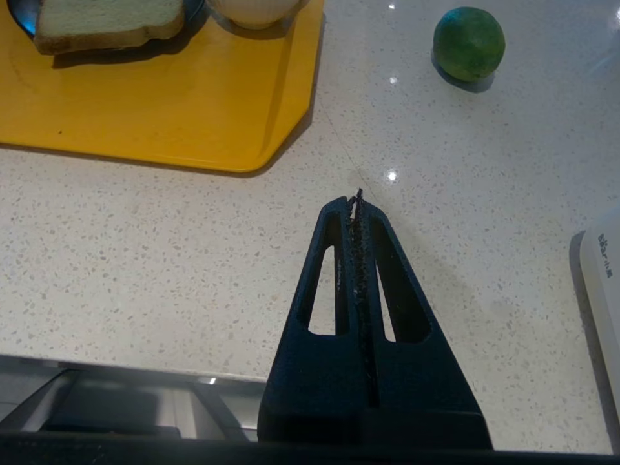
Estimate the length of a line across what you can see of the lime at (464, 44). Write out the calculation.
Real span: about 6.7 cm
Opposite edges: (433, 44), (505, 44)
Apparent span = 505 - 433 = 72 px
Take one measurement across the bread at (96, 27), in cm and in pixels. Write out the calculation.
Real span: about 12.9 cm
Opposite edges: (36, 27), (181, 27)
Apparent span = 181 - 36 = 145 px
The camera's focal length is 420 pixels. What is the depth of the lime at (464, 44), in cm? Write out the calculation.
Depth = focal length * real span / apparent span = 420 * 6.7 / 72 = 39.1 cm
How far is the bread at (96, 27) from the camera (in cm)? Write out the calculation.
Depth = focal length * real span / apparent span = 420 * 12.9 / 145 = 37.4 cm
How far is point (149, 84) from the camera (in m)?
0.406
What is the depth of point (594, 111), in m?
0.435
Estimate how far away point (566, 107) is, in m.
0.433
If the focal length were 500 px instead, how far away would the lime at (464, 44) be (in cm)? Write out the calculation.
Depth = focal length * real span / apparent span = 500 * 6.7 / 72 = 46.5 cm
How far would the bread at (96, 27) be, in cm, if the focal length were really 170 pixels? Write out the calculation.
Depth = focal length * real span / apparent span = 170 * 12.9 / 145 = 15.1 cm
